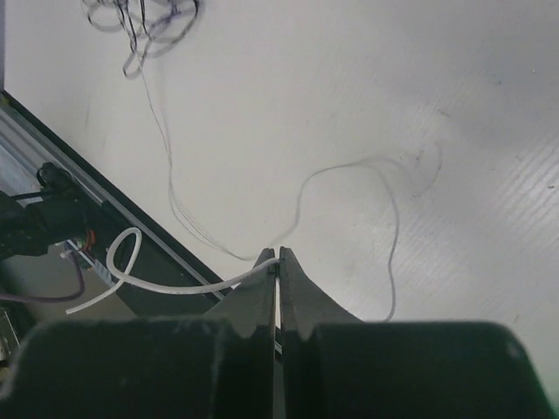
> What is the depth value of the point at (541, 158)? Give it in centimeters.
22.2 centimeters
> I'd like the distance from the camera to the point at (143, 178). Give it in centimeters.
42.3 centimeters
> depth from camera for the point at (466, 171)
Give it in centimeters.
24.6 centimeters
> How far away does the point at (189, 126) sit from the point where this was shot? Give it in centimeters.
36.4 centimeters
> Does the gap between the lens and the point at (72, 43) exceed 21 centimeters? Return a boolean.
true
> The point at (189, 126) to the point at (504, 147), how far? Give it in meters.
0.288 meters
